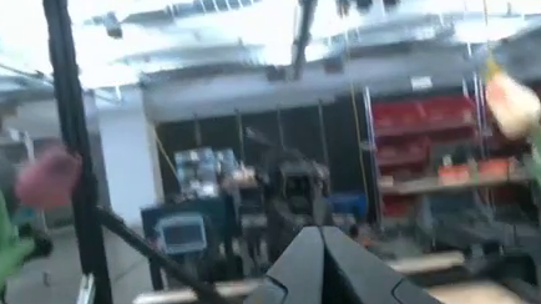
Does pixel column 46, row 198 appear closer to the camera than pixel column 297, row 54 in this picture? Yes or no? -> yes
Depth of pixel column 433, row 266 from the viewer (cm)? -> 79 centimetres
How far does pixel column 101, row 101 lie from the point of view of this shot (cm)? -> 513 centimetres
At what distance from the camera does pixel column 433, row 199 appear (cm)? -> 346 centimetres
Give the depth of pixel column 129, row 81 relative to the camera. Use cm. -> 506 centimetres
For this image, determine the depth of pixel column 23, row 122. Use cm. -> 455 centimetres
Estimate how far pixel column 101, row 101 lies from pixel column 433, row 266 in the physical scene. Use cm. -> 505 centimetres
